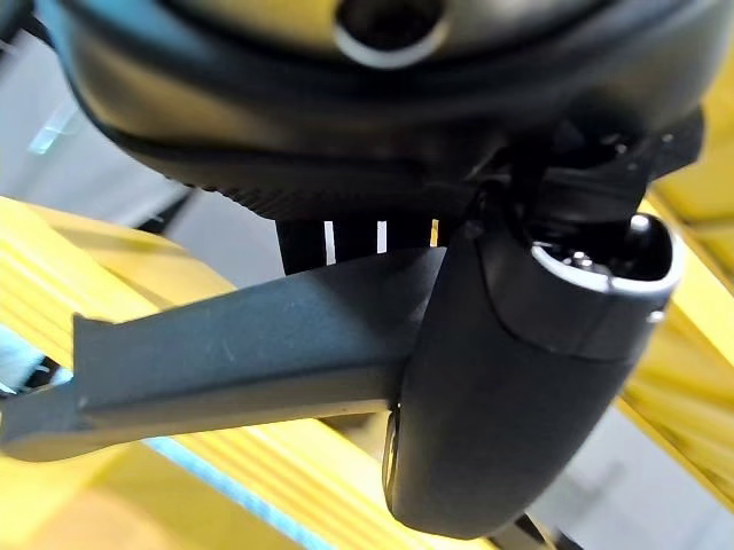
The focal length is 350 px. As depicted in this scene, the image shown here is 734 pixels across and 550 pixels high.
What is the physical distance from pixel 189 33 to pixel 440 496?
0.316ft

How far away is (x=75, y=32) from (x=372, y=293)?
6.5cm

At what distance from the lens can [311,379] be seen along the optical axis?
0.084 metres

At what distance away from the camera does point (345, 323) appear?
0.084m

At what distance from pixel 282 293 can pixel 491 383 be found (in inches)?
2.25

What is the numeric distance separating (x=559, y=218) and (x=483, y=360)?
0.027m

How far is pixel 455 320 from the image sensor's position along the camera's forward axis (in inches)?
2.55

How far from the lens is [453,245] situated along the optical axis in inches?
2.53

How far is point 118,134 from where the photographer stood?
0.055 m

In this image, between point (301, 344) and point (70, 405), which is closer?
point (301, 344)

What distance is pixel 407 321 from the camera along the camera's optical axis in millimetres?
81

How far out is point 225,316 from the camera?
0.097 metres

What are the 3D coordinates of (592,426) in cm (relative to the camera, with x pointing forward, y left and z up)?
(6.6, -4.0, -2.6)

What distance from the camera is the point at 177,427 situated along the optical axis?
102 millimetres

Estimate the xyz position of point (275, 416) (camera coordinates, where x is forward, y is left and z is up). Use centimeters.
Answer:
(9.5, 3.0, -3.5)

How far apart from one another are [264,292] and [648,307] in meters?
0.084

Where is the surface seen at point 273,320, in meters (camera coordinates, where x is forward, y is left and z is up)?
(0.090, 0.029, -0.008)

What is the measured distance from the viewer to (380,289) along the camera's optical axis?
3.33 inches

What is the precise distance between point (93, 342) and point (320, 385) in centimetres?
8.5

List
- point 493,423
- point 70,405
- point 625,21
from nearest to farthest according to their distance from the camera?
point 625,21 < point 493,423 < point 70,405

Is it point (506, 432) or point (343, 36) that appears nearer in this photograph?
point (343, 36)

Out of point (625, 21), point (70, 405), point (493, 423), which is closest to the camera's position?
point (625, 21)

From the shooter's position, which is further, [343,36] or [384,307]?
[384,307]
